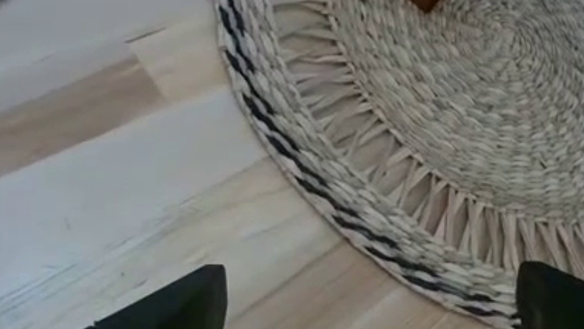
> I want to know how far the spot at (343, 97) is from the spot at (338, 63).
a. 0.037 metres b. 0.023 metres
b
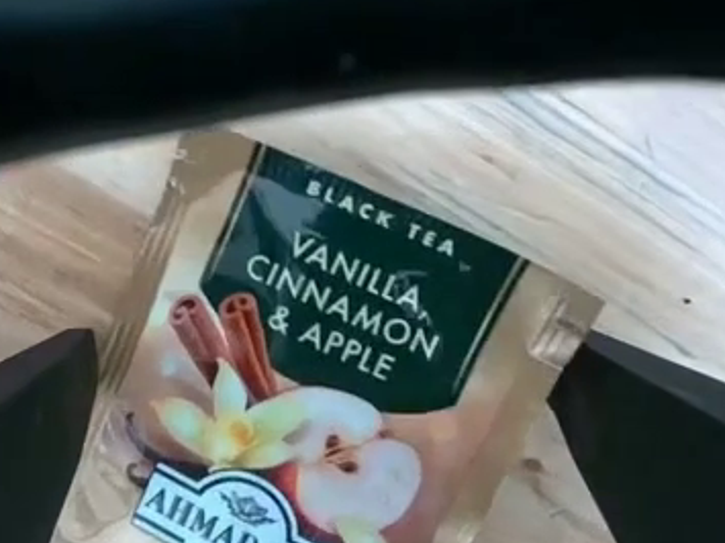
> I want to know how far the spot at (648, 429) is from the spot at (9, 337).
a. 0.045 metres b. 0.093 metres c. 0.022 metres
b
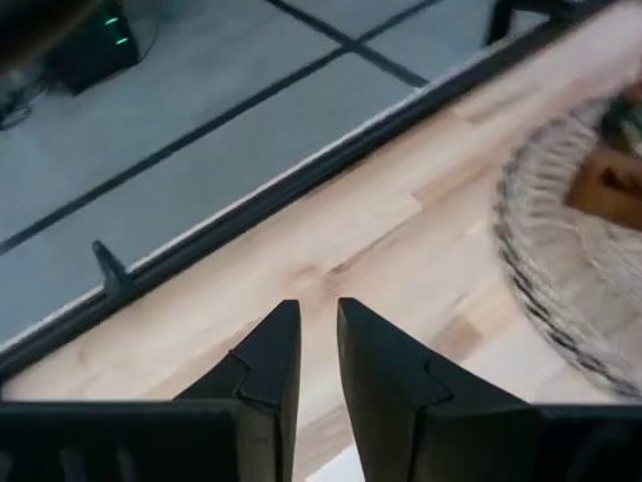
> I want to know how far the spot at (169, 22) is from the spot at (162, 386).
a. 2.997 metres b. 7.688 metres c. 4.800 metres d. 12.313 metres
a
